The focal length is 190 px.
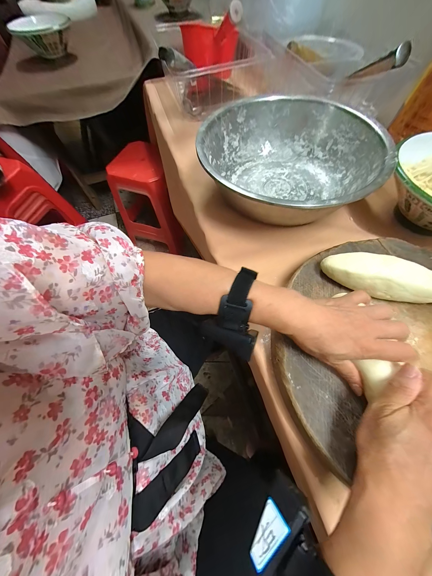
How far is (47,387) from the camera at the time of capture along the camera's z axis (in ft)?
0.488

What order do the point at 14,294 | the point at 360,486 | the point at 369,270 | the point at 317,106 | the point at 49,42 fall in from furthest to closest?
the point at 49,42
the point at 317,106
the point at 369,270
the point at 360,486
the point at 14,294

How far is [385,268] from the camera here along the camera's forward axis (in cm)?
26.0

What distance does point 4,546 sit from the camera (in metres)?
0.106

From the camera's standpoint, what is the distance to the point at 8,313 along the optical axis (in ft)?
0.344

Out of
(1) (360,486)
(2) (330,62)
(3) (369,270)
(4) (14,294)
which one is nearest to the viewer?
(4) (14,294)

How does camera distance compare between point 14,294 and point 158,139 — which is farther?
point 158,139

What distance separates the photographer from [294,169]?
482mm

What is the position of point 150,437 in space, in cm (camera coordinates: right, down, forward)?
(-8.0, 18.2, 23.6)

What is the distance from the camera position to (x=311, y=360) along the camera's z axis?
0.250m

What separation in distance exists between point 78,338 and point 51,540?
0.401ft

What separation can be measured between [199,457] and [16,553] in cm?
24.7

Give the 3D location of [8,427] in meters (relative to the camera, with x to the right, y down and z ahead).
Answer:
(-0.131, 0.088, 0.122)

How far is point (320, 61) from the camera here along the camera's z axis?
0.560 m

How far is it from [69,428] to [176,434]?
0.134m

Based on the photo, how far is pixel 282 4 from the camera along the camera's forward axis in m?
0.591

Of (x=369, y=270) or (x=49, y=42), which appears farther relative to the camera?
(x=49, y=42)

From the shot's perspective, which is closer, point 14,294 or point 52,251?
point 14,294

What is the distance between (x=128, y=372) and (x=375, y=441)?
284mm

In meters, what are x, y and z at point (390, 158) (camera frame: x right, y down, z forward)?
(0.290, -0.216, 0.323)

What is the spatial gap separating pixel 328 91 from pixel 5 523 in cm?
78.6

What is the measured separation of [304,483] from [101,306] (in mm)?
279

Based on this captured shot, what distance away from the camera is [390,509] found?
0.147 meters
